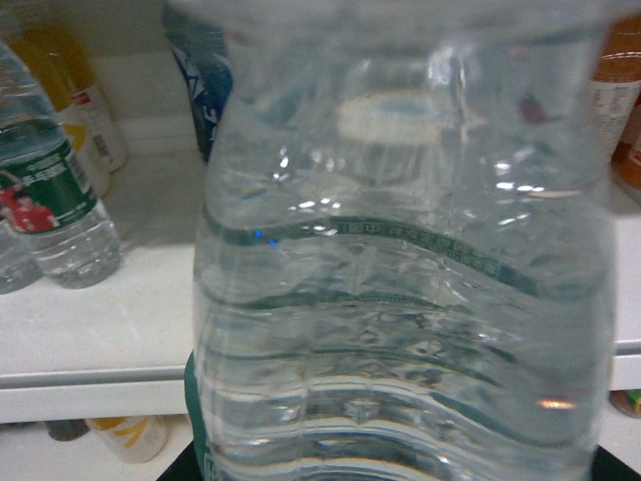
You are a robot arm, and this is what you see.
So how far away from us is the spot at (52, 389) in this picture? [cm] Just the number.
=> 27.4
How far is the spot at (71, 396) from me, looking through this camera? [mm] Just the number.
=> 276
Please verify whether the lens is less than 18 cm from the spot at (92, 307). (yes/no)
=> No
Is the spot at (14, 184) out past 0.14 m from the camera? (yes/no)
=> Yes
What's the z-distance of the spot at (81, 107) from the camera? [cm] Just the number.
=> 43.3
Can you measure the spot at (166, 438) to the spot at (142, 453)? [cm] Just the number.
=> 4.0
